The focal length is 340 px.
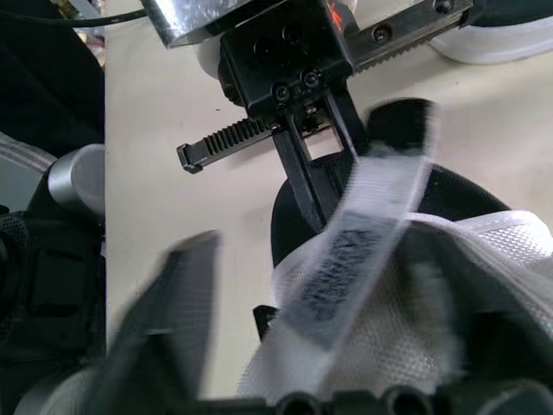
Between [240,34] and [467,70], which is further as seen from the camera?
[467,70]

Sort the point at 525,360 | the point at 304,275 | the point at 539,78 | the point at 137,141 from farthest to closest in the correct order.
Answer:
the point at 137,141, the point at 539,78, the point at 304,275, the point at 525,360

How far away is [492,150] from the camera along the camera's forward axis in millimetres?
152

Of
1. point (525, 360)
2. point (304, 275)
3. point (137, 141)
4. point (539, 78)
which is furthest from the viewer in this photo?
point (137, 141)

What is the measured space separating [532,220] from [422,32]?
7.2 cm

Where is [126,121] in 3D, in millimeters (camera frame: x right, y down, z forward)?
(-102, -59, 224)

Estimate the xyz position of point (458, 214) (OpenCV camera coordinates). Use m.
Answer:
(0.065, 0.002, 0.120)

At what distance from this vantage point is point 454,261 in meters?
0.076

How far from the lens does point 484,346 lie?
71 mm

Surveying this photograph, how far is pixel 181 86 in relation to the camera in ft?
0.721

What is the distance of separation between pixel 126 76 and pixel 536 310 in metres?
0.260

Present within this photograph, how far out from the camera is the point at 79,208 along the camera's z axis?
12.73 inches

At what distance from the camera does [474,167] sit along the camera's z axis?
0.152 metres

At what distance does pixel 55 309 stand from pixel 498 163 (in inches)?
12.68

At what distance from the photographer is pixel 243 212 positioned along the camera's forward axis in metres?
0.180

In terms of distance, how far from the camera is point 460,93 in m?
0.166

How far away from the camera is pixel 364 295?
0.272 feet

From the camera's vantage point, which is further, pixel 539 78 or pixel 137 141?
pixel 137 141

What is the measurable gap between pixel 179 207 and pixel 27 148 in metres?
0.692

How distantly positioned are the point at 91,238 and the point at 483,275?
1.090 ft

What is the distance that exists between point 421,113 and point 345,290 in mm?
65

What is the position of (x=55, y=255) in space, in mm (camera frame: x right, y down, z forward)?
(-191, 40, 285)

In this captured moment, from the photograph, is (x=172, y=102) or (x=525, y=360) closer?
(x=525, y=360)
